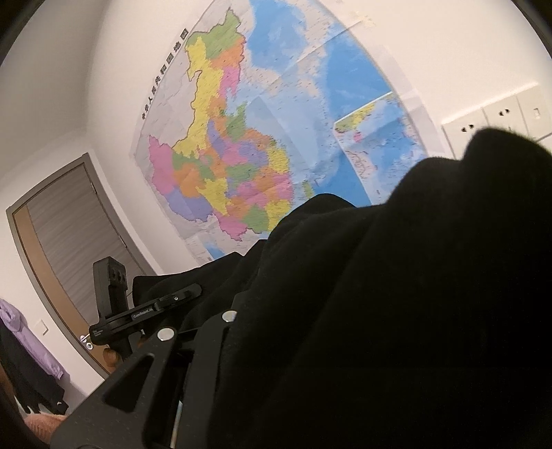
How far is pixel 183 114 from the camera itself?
357 mm

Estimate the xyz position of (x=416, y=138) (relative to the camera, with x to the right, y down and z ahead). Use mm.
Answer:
(150, -95, 174)

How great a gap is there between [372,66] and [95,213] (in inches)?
56.05

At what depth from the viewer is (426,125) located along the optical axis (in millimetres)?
159

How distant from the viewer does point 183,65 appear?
0.975 feet

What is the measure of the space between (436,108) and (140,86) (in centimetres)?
65.3

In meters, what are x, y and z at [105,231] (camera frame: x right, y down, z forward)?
(-0.992, 0.020, 0.955)

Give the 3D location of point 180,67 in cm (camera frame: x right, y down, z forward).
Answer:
(-18.9, -32.1, 30.3)

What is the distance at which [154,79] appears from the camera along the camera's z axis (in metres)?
0.36

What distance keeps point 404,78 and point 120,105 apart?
0.79m

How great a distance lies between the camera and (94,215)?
0.94 meters

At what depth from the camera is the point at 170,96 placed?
35.6cm

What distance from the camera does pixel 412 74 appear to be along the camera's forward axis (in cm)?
13.6

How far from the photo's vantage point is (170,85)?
0.34 m

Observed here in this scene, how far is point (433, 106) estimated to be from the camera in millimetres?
143
